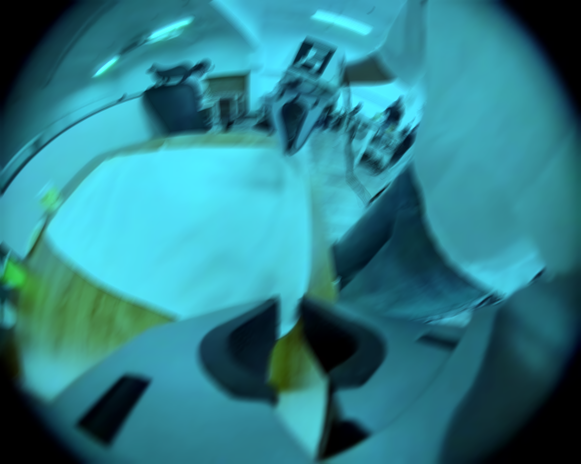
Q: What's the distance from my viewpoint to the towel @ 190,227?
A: Approx. 137 millimeters
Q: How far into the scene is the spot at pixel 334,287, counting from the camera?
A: Approx. 126 millimeters
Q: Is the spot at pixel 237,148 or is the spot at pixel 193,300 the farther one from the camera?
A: The spot at pixel 237,148
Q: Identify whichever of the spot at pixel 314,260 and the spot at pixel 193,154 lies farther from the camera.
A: The spot at pixel 193,154
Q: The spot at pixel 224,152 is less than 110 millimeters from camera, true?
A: No
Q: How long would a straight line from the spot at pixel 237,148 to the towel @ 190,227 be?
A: Approx. 218 millimeters
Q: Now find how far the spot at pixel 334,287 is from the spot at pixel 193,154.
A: Approx. 351 millimeters
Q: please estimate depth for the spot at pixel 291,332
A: Approx. 96 millimeters
